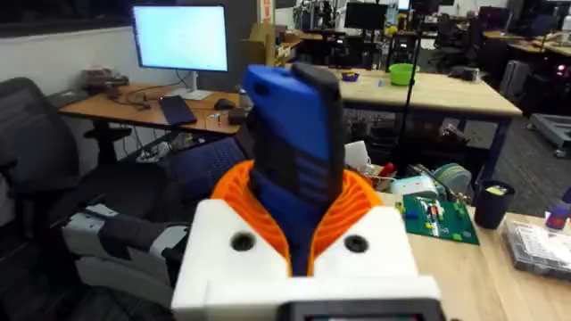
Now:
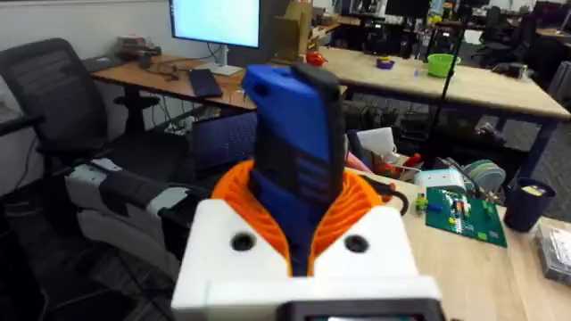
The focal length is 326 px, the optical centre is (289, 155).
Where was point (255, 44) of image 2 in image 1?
[224, 67]
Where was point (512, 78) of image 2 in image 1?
[467, 82]
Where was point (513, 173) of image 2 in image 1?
[477, 172]
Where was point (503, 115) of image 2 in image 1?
[463, 117]
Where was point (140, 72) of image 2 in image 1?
[109, 104]
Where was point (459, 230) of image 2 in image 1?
[435, 233]
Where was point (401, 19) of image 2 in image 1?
[360, 31]
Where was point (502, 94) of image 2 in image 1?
[460, 97]
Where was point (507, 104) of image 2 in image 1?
[465, 107]
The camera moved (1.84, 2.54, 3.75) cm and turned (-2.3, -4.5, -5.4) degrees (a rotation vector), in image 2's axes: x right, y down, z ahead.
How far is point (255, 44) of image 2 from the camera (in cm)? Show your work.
Same point in image 1: (224, 67)
Lens distortion: small
Corrected for the turn = (224, 67) rotated by (2.3, 4.5, 5.4) degrees = (259, 49)
Disparity in y = 49 − 44 = 5 px, too small to triangulate
Depth ≈ 185.1 cm
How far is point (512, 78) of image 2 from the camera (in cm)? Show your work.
Same point in image 1: (467, 82)
Lens distortion: small
Corrected for the turn = (467, 82) rotated by (2.3, 4.5, 5.4) degrees = (511, 84)
Disparity in y = 84 − 78 = 6 px, too small to triangulate
Depth ≈ 232.3 cm
